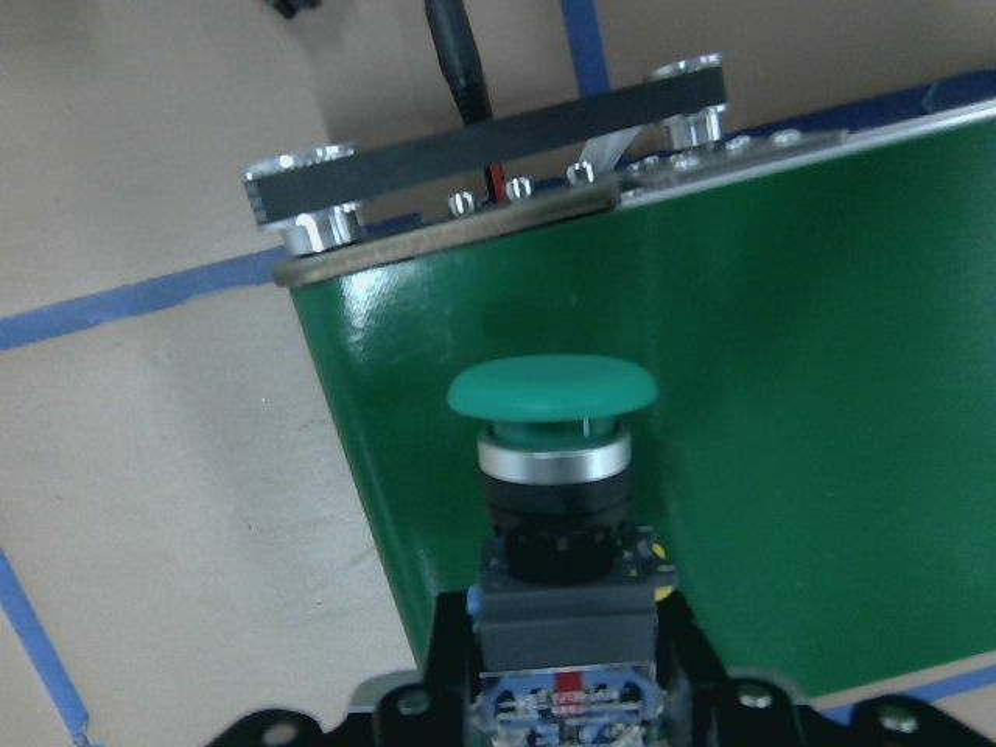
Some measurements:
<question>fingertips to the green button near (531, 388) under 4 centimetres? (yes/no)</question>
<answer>No.</answer>
